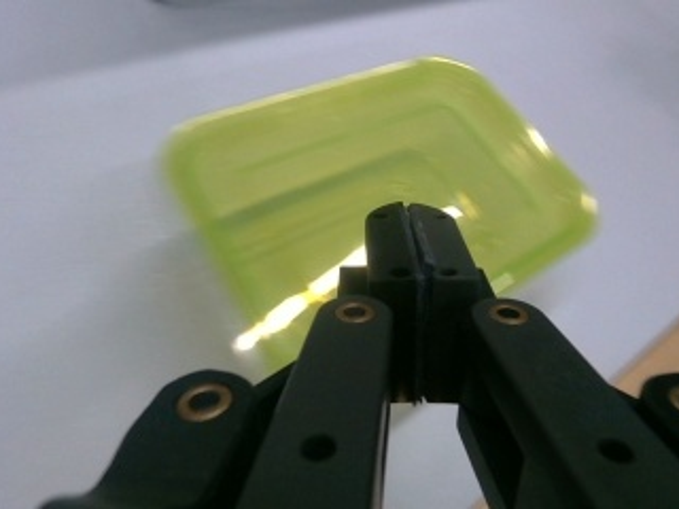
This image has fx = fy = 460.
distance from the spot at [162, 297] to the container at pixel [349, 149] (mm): 118
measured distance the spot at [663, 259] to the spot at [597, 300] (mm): 58
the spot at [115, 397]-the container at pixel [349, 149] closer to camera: spot at [115, 397]
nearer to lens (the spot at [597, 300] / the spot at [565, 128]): spot at [597, 300]
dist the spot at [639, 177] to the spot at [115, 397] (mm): 299
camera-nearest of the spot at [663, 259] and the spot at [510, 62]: spot at [663, 259]
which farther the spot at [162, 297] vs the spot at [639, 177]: spot at [639, 177]
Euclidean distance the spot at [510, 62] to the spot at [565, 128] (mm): 62
